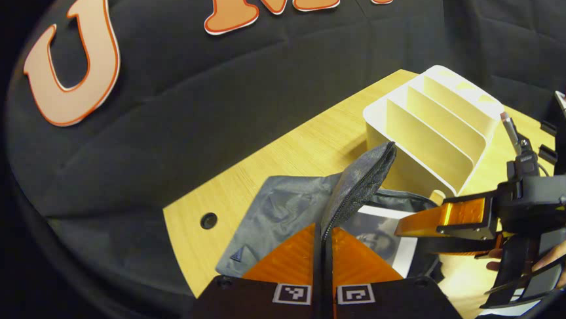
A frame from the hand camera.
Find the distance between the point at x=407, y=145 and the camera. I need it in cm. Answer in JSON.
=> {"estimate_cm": 39.7}
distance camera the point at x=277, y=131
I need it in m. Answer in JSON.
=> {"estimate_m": 0.629}
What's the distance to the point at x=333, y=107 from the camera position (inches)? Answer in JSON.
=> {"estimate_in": 27.3}
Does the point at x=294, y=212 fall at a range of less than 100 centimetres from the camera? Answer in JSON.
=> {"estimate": true}
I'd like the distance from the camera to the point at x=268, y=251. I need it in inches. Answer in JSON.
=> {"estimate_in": 14.9}
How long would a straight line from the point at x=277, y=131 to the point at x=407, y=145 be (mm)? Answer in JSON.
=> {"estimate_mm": 374}
